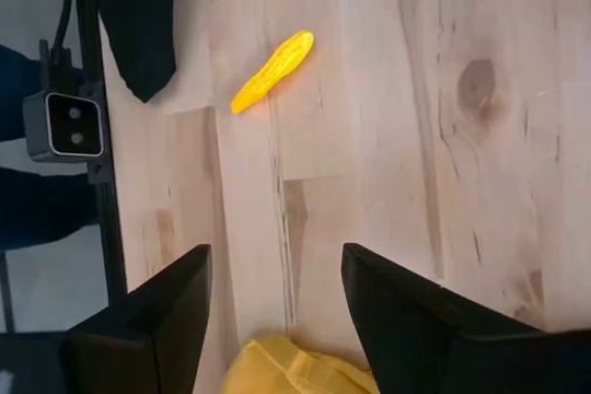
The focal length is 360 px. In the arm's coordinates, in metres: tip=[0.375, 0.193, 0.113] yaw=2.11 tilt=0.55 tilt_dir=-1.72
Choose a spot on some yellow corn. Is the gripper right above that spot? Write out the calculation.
Yellow corn: pixel (288, 56)
Going straight down, the gripper lands at: (348, 224)
Offset right in the picture ~ -0.032 m
Offset up in the picture ~ 0.100 m
Picture right, in the arm's axes = (cos(yaw), sin(yaw)) = (cos(2.11), sin(2.11)) = (-0.513, 0.858)
Picture up, in the arm's axes = (-sin(yaw), cos(yaw)) = (-0.858, -0.513)
Move = offset right * picture right + offset up * picture up = -0.032 * (-0.513, 0.858) + 0.100 * (-0.858, -0.513) = (-0.069, -0.079) m
Target = tip + move = (0.375, 0.193) + (-0.069, -0.079) = (0.306, 0.114) m
Length of the move = sqrt((-0.069)**2 + (-0.079)**2) = 0.105 m
Lined up (within 0.02 m)? 0.105 >= 0.02, so no
